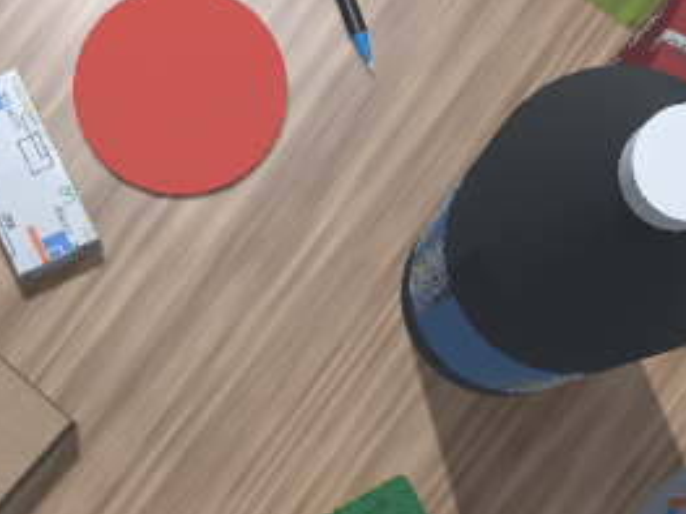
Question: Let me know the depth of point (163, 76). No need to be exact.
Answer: 75 cm

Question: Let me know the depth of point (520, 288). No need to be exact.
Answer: 50 cm

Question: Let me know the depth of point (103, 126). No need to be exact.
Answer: 74 cm

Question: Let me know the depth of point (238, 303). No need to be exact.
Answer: 74 cm

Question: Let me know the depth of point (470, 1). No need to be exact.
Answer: 76 cm

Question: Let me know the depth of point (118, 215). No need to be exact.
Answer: 74 cm

